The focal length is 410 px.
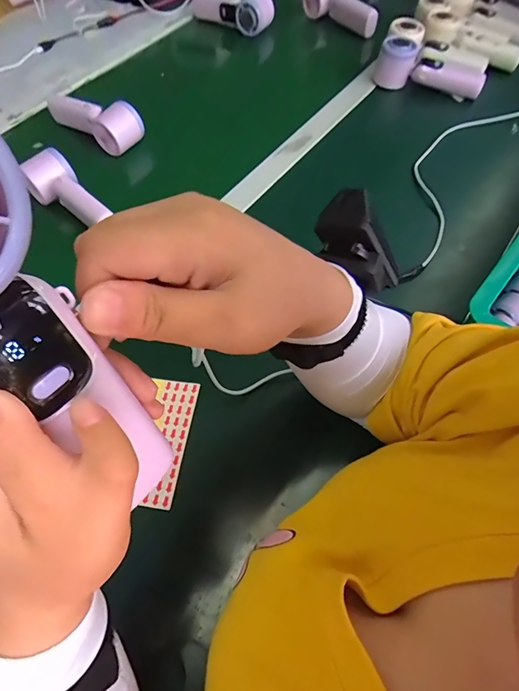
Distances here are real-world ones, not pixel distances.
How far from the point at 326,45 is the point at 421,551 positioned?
1.012m

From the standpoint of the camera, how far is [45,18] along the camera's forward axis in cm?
87.4

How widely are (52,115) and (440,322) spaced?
0.667 metres

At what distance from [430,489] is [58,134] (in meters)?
0.723

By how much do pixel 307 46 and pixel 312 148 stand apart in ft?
1.632

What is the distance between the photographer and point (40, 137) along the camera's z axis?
0.645 meters

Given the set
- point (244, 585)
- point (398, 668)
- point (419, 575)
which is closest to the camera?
point (398, 668)

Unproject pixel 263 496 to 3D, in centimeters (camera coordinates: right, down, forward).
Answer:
(0.4, 17.5, 47.1)

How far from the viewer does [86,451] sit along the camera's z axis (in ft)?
0.402

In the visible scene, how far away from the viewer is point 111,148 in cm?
60.9

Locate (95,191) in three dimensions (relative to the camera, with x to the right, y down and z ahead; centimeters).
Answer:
(-27.3, -25.3, 67.5)

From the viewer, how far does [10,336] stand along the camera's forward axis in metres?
0.141

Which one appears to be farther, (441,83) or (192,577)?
(441,83)

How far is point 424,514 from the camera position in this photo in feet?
0.726

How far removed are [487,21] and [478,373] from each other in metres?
0.841

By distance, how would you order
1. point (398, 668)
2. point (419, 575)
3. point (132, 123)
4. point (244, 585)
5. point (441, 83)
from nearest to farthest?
point (398, 668), point (419, 575), point (244, 585), point (132, 123), point (441, 83)

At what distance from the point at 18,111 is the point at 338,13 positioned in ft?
2.083

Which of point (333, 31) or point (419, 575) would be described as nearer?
point (419, 575)

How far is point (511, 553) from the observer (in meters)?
0.181

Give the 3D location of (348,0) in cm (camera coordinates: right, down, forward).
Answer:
(16.7, -65.0, 78.9)

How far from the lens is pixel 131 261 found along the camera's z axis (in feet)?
0.475

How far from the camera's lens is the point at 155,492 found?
1.177 feet

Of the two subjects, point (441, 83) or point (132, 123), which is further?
point (441, 83)
